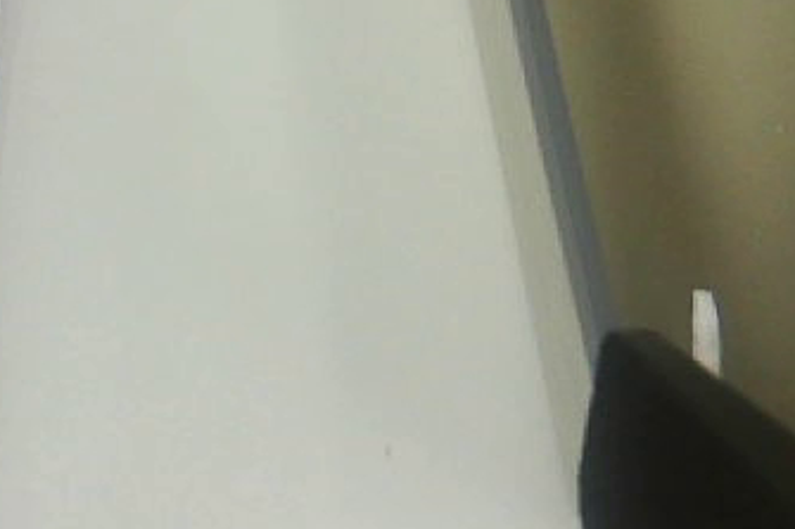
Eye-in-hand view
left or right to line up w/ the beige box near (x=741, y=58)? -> Right
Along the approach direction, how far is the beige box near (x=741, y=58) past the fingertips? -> 35.4 cm
